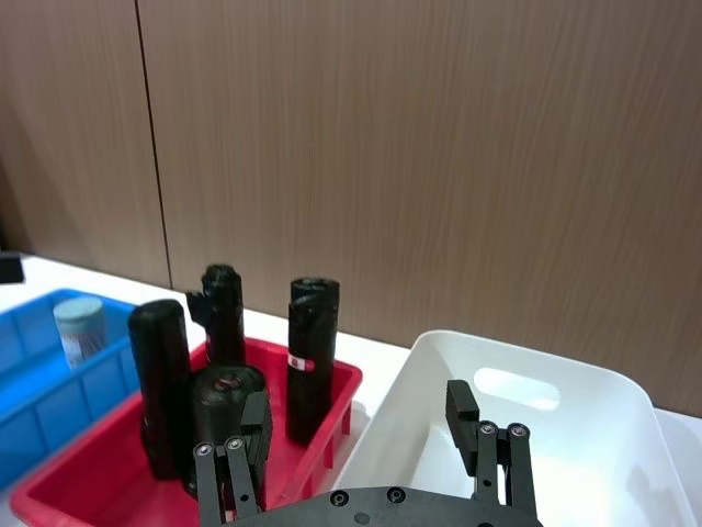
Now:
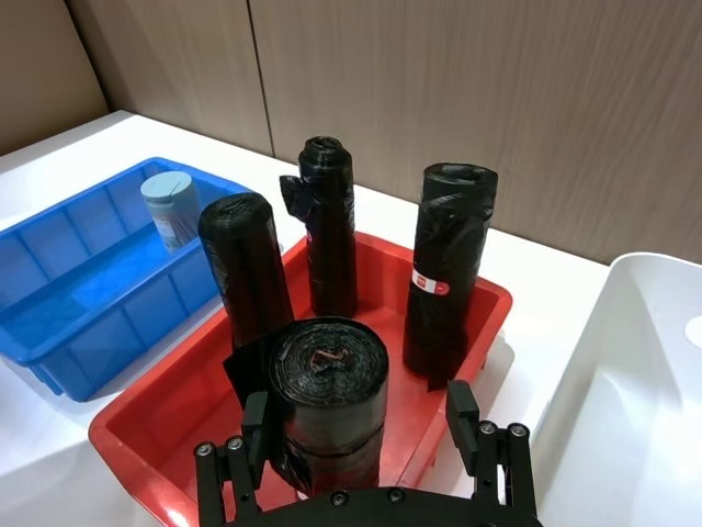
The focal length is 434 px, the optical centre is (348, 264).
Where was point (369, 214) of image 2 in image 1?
[253, 327]
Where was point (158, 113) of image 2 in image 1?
[59, 254]
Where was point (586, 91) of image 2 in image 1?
[400, 234]
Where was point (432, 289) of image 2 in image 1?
[303, 366]
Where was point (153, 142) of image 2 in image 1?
[51, 279]
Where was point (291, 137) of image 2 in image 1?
[188, 272]
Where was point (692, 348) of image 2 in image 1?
[480, 395]
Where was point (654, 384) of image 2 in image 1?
hidden
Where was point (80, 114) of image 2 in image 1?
out of view
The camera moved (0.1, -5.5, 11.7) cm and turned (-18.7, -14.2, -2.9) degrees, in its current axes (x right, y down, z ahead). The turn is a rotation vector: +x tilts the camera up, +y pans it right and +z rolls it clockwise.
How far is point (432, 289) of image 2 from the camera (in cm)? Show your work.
Same point in image 1: (303, 366)
Lens distortion: small
With the camera's turn undone = (303, 366) rotated by (18.7, 14.2, 2.9) degrees = (410, 222)
Shift in y = 222 - 289 = -67 px
Pixels from centre = 222 - 264 = -42 px
Depth = (focal length · move down - pixels from centre · move ahead) / shift = (434 · (-5.5) - (-42) · 11.7) / (-67) = (-2387 - (-491.4)) / (-67) = -1895.6 / (-67) = 28.3 cm
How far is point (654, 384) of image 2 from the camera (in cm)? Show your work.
Same point in image 1: hidden, so can't triangulate
Depth ≈ 31.8 cm
